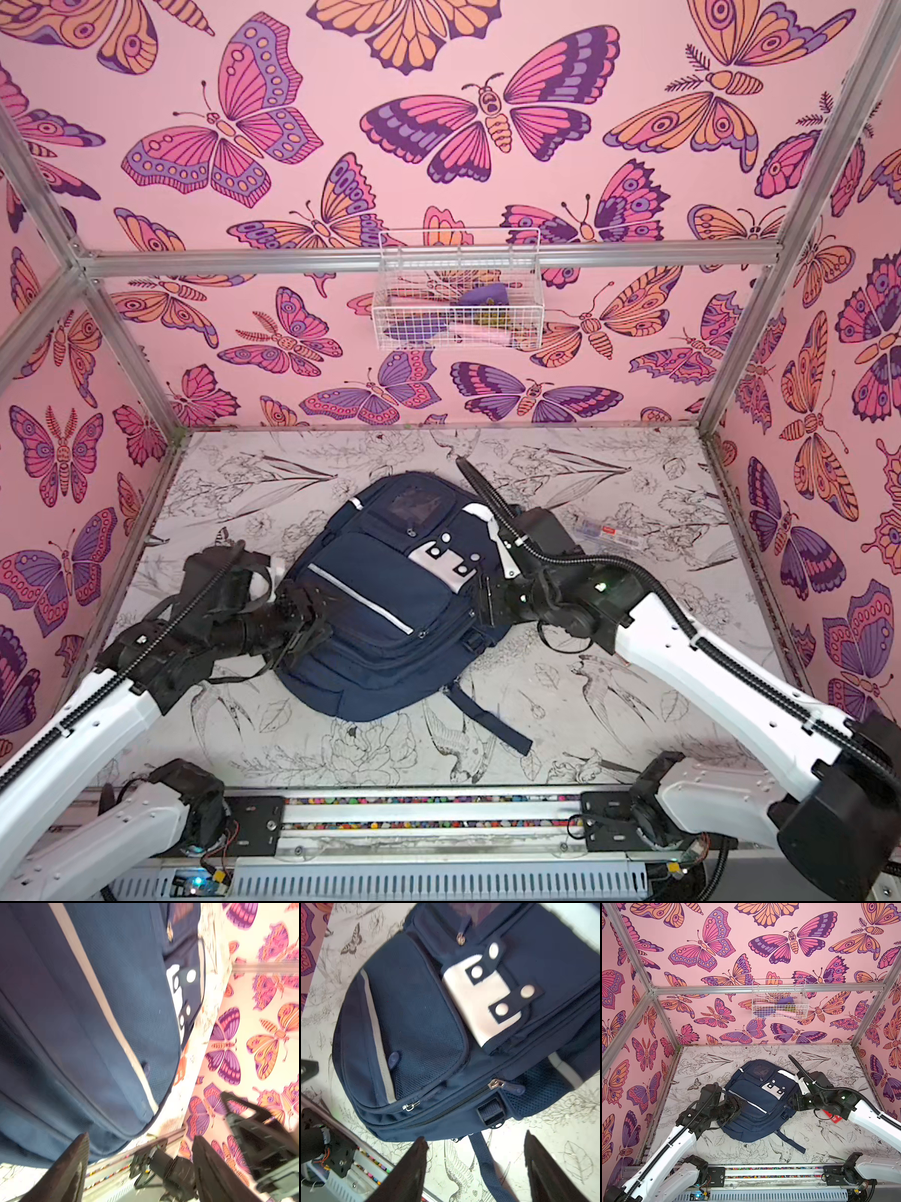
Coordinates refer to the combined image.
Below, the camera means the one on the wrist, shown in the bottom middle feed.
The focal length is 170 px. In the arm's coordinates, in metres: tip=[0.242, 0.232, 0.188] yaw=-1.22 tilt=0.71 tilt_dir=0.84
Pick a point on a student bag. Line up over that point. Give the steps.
Student bag: at (498, 1020)
Where the gripper would land: (506, 1112)
Gap right in the image ≈ -0.001 m
Gap up in the image ≈ 0.091 m
Image right, in the arm's axes = (cos(yaw), sin(yaw)) = (cos(-1.22), sin(-1.22)) = (0.344, -0.939)
Image up, in the arm's axes = (-sin(yaw), cos(yaw)) = (0.939, 0.344)
Move = gap right * image right + gap up * image up = -0.001 * (0.344, -0.939) + 0.091 * (0.939, 0.344) = (0.085, 0.032) m
Goal = tip + move = (0.242, 0.232) + (0.085, 0.032) = (0.327, 0.264) m
Distance to move = sqrt(0.085^2 + 0.032^2) = 0.091 m
Lined up to begin with (within 0.02 m)? 0.091 >= 0.02, so no
